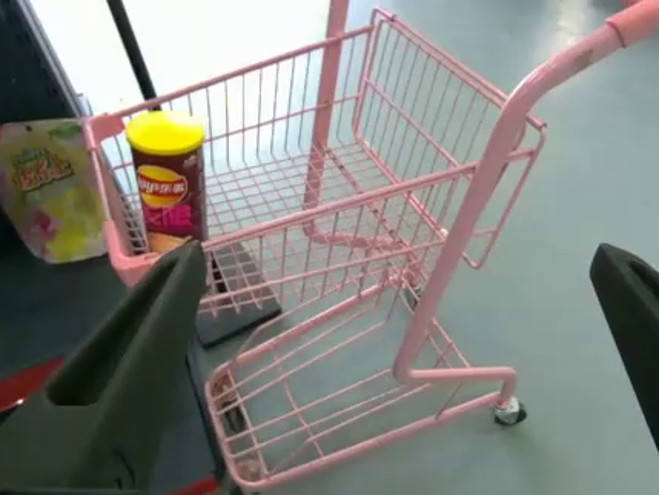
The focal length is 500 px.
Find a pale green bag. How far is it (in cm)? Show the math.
Pixel: (43, 183)
Endpoints: (18, 122), (52, 264)
Size in the image = √((52 − 18)² + (264 − 122)²) = 146 px
Physical size ≈ 20.1 cm
Depth = focal length × physical size / size in the image = 500 × 20.1 / 146 = 68.8 cm
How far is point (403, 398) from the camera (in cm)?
113.9
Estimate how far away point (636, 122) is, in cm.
195.4
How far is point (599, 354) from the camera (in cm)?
128.1
